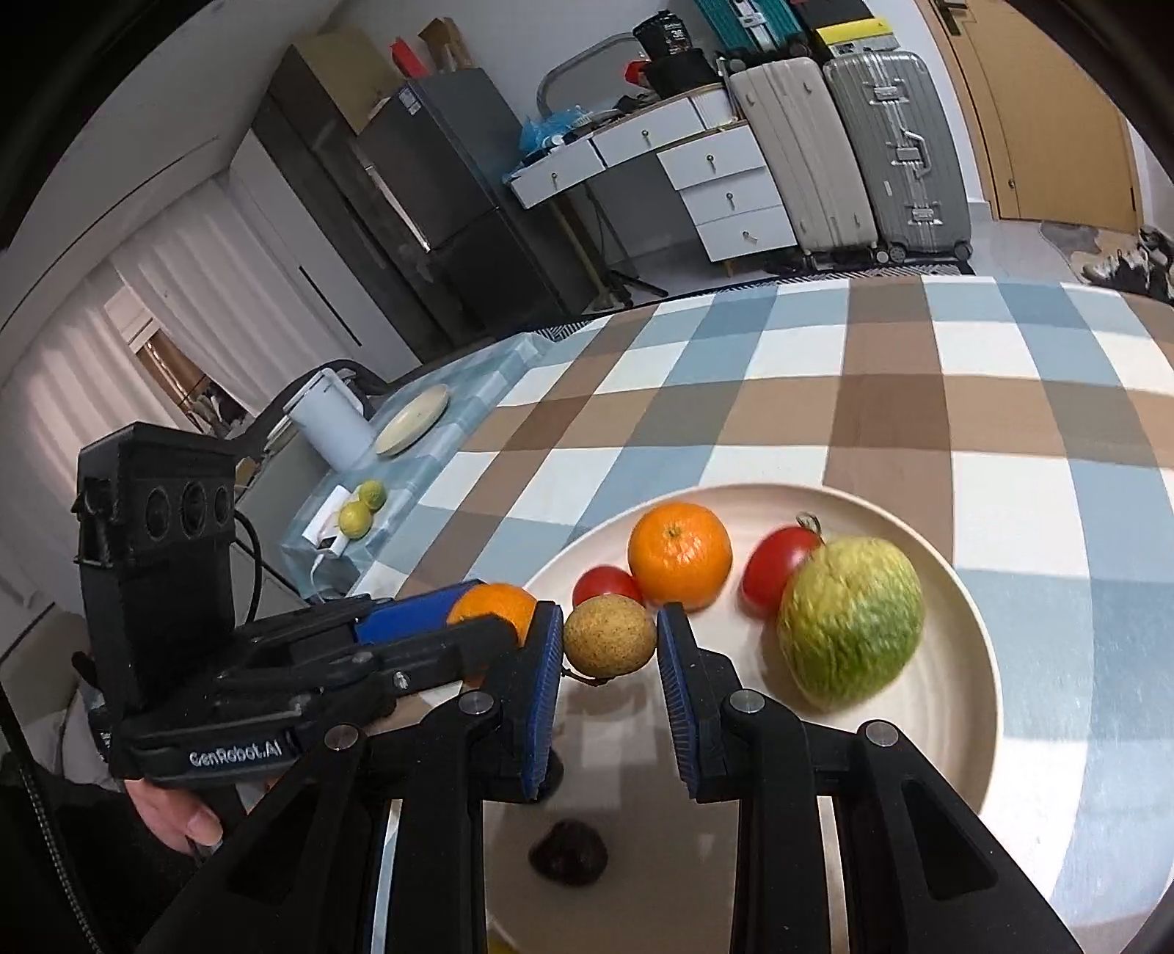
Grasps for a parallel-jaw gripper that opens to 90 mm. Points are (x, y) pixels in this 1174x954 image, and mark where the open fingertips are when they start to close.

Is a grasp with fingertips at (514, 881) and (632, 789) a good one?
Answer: Yes

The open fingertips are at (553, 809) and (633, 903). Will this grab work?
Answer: Yes

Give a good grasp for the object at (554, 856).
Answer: [[582, 912], [588, 794]]

